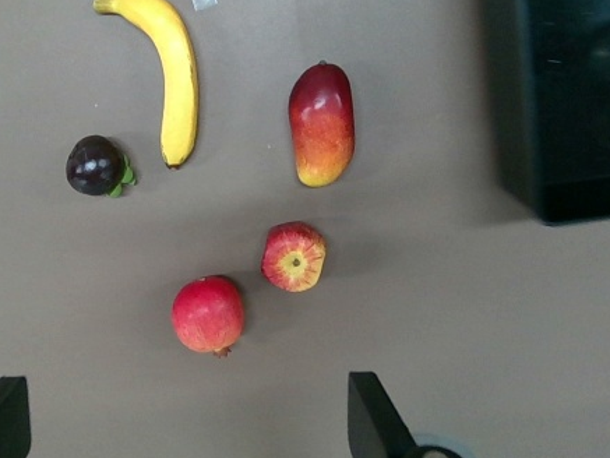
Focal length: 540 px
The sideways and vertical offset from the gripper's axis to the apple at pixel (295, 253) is 78 millimeters right and 41 millimeters down.
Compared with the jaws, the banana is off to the left.
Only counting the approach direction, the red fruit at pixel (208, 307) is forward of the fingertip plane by 383 millimeters.
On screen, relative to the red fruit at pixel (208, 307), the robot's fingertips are lower.
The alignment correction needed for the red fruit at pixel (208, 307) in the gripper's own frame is 8 millimeters left and 100 millimeters down.
